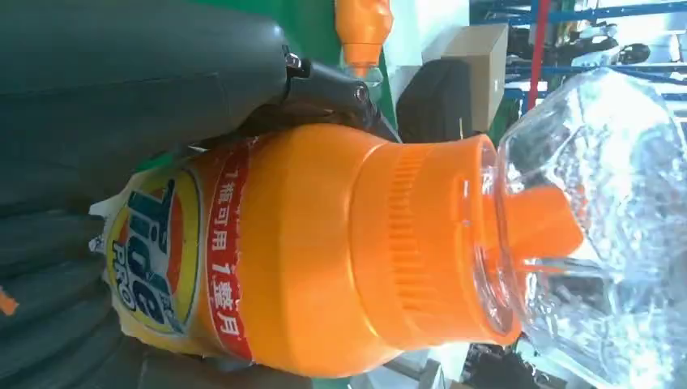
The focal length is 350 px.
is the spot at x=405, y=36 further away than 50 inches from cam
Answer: no
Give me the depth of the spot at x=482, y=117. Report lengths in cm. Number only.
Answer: 84.0
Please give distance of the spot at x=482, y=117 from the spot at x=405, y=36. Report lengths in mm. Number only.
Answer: 342
